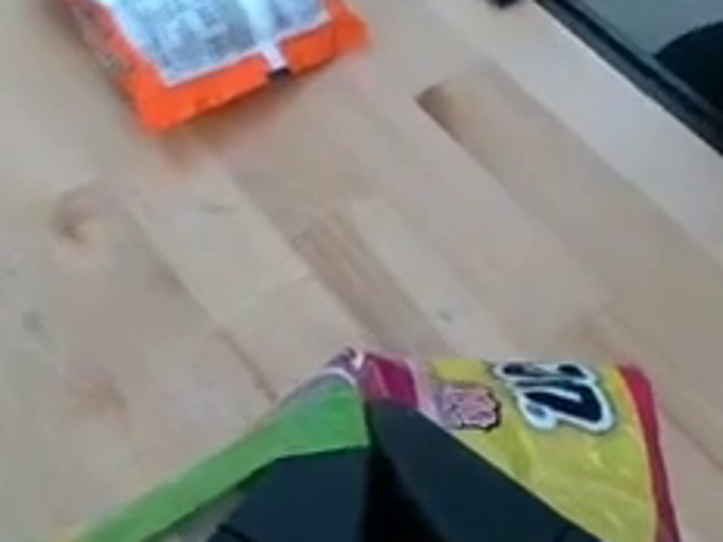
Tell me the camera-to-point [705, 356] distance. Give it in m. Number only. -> 0.411
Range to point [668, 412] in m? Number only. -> 0.396
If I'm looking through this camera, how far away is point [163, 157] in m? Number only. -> 0.449
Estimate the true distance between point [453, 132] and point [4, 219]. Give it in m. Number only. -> 0.205
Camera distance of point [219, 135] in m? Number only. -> 0.458
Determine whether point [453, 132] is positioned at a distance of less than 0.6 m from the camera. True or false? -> True.
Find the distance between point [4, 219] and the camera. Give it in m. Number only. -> 0.426
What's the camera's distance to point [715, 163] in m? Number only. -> 0.464
